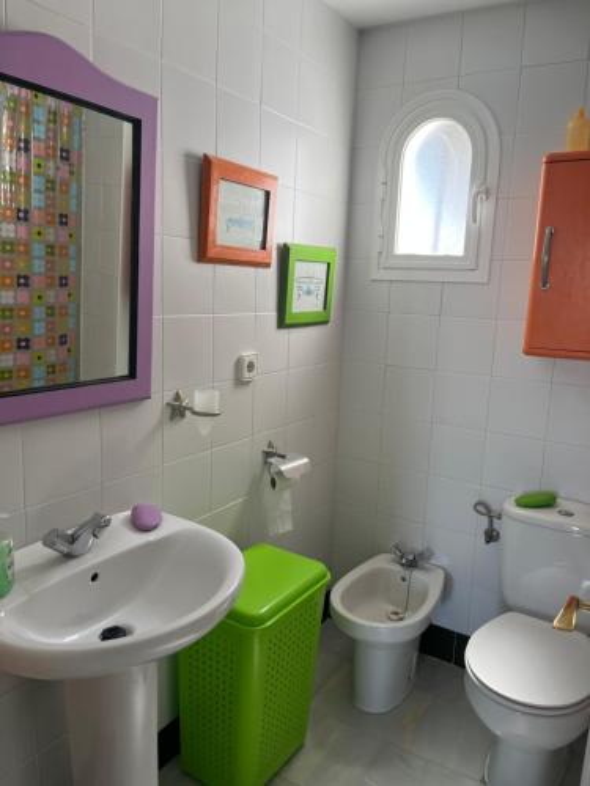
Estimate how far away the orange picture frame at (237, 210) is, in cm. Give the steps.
Endpoints: (236, 162), (236, 265)
Real size ≈ 30.4 cm
Apparent size = 265 - 162 = 103 px
Focal length ≈ 620 px
Distance from the camera = focal length × real size / apparent size = 620 × 30.4 / 103 = 183.0 cm
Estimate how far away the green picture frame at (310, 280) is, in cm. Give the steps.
Endpoints: (306, 244), (306, 326)
Real size ≈ 29.5 cm
Apparent size = 326 - 244 = 82 px
Distance from the camera = focal length × real size / apparent size = 620 × 29.5 / 82 = 223.0 cm
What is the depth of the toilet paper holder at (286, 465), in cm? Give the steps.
Endpoints: (272, 441), (272, 489)
Real size ≈ 16.2 cm
Apparent size = 489 - 441 = 48 px
Distance from the camera = focal length × real size / apparent size = 620 × 16.2 / 48 = 209.2 cm
